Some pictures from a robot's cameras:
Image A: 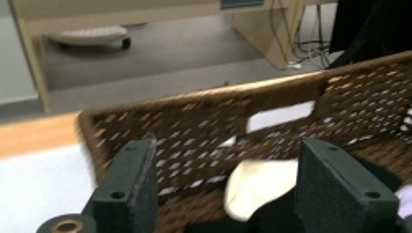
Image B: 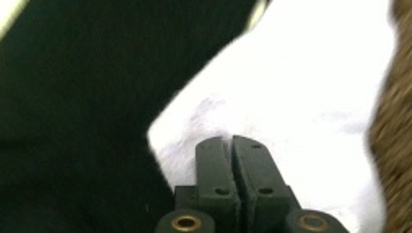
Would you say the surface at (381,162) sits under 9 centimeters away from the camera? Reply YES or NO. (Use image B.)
NO
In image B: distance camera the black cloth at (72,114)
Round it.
12 centimeters
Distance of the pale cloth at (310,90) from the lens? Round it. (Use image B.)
12 centimeters
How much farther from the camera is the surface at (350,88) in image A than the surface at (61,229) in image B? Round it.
28 centimeters
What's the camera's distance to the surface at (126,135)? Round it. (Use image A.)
29 centimeters
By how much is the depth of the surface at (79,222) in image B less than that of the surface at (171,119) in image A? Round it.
20 centimeters
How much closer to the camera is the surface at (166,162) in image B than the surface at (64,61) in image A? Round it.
172 centimeters
